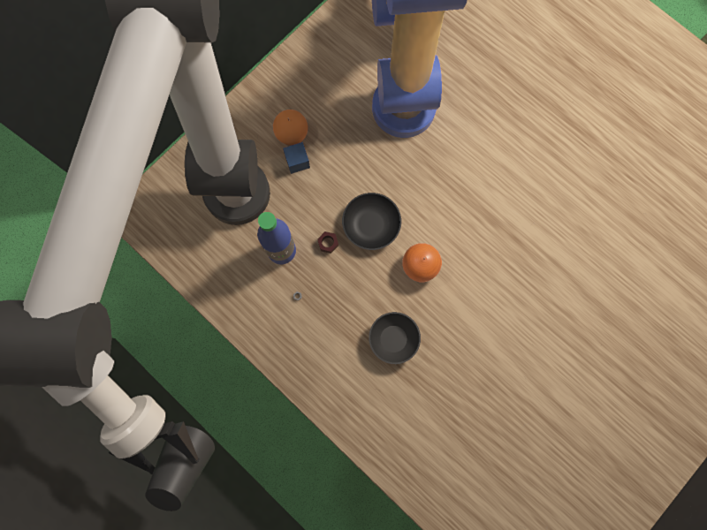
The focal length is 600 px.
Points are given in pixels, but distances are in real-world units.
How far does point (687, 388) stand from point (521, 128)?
2.060 feet

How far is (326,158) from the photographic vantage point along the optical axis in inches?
50.21

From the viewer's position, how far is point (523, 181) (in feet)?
4.164

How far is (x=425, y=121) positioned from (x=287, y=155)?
299 millimetres

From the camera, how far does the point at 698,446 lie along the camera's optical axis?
116.6cm

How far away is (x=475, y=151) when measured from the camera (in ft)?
4.205

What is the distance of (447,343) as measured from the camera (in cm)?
120.1

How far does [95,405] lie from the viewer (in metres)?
0.755

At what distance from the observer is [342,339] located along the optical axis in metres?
1.200

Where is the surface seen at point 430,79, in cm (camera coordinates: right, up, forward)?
(14.8, 35.7, 114.4)

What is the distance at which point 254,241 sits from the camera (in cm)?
123.8

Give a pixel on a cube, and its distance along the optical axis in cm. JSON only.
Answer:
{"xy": [296, 157], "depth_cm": 122.9}

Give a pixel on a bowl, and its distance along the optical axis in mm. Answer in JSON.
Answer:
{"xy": [394, 337], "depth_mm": 1198}

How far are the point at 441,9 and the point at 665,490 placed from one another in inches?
38.52

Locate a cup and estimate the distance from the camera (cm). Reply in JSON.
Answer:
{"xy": [178, 472], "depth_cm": 81.2}

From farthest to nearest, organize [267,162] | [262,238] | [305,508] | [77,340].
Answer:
1. [305,508]
2. [267,162]
3. [262,238]
4. [77,340]

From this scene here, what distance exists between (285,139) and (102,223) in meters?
0.583

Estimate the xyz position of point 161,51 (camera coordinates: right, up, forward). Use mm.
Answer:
(-233, 258, 722)

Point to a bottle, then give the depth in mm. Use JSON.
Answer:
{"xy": [276, 238], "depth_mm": 1067}

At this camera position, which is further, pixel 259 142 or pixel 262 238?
pixel 259 142

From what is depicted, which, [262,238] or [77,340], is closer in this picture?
[77,340]
